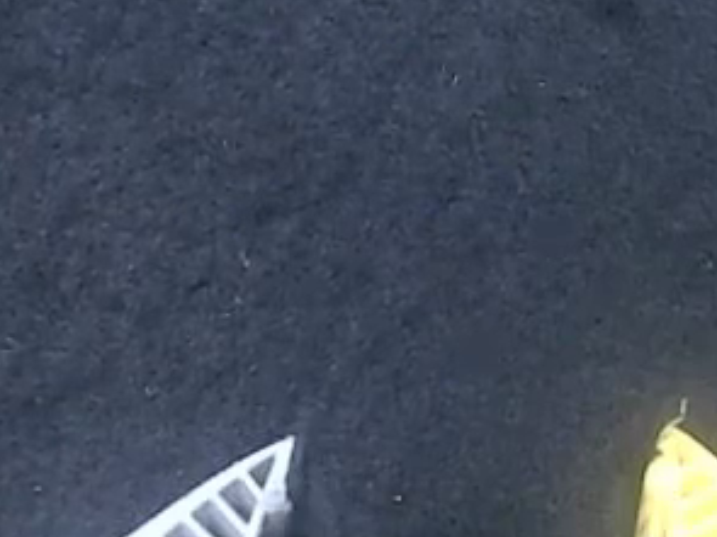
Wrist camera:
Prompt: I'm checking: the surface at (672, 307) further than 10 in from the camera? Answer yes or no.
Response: No.

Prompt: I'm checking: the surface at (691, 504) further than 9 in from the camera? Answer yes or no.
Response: No.

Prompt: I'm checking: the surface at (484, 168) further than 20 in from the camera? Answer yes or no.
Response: No.

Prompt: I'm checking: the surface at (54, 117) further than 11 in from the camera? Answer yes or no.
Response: No.

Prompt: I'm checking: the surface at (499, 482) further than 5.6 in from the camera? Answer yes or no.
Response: Yes.

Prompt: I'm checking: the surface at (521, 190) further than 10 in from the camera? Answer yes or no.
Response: No.

